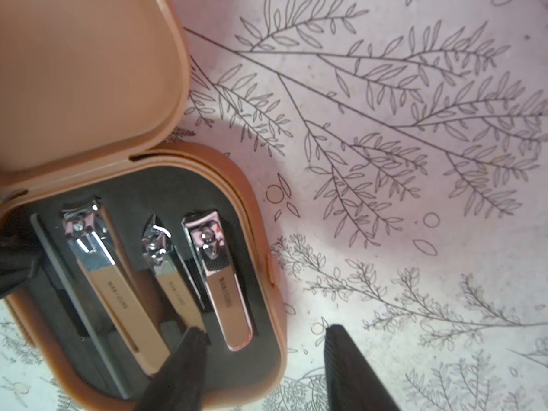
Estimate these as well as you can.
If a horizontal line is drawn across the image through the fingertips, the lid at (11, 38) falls above it.
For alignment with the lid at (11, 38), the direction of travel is left.
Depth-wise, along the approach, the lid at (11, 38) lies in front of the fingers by 0.031 meters.
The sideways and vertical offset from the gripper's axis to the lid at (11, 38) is 0.075 meters to the left and 0.085 meters up.
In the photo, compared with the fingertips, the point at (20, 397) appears lower.
